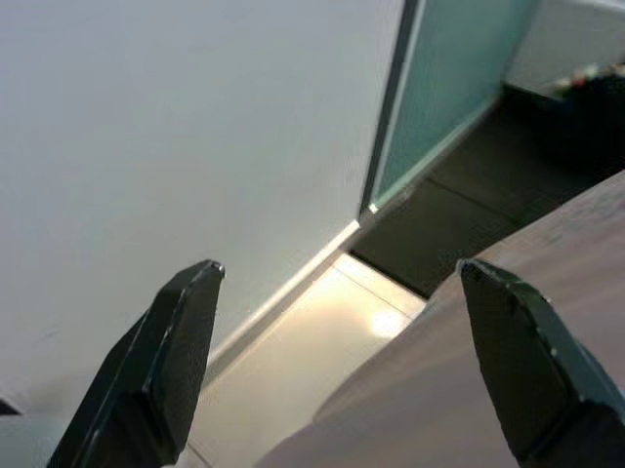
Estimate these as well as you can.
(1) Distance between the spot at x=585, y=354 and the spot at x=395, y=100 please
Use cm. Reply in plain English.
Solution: The direct distance between the spot at x=585, y=354 and the spot at x=395, y=100 works out to 93.4 centimeters.
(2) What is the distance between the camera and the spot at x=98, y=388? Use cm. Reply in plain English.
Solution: Looking through the camera, the spot at x=98, y=388 is about 6.6 centimeters away.
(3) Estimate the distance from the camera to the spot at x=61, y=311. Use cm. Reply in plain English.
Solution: In this image, the depth of the spot at x=61, y=311 is roughly 48.5 centimeters.
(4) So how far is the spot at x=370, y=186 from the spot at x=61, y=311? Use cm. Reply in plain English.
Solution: The distance separating the spot at x=370, y=186 and the spot at x=61, y=311 is roughly 79.6 centimeters.
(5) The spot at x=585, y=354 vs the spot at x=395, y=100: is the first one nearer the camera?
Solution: yes
